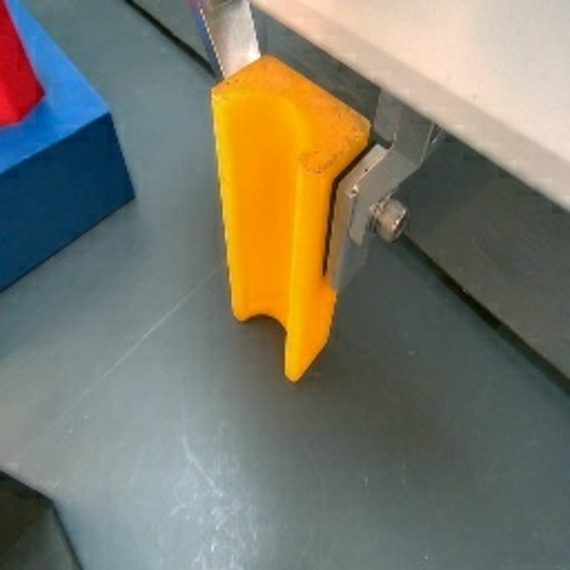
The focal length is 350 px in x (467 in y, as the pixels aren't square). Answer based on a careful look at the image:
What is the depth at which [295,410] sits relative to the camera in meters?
0.17

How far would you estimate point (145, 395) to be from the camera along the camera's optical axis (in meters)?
0.17

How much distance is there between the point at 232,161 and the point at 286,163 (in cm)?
2.0

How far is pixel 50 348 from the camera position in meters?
0.18

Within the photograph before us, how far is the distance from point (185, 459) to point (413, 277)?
0.491 ft

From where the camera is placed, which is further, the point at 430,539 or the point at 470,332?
the point at 470,332

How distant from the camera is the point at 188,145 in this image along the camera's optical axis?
0.26 meters

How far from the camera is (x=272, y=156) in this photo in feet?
0.43

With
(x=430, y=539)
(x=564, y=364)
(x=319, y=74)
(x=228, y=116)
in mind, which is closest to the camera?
(x=228, y=116)

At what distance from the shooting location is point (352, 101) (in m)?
0.23

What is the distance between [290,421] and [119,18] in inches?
13.64

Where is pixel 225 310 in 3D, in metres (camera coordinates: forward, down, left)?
(0.197, 0.011, 0.030)

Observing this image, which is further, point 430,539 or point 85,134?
point 85,134

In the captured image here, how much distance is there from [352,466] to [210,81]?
0.26 metres

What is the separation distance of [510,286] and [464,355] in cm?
3.7

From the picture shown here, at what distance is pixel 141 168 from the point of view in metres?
0.25

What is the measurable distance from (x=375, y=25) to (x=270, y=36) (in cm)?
21.9

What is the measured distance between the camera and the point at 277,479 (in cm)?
15.8

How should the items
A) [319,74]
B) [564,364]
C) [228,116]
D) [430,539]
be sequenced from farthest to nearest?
[319,74] > [564,364] > [430,539] > [228,116]

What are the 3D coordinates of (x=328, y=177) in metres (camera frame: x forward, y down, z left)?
(0.107, -0.025, -0.015)

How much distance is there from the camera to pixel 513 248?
0.607ft

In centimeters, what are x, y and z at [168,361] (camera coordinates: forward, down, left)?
(18.2, 3.0, 5.8)

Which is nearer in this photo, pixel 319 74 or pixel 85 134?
pixel 85 134
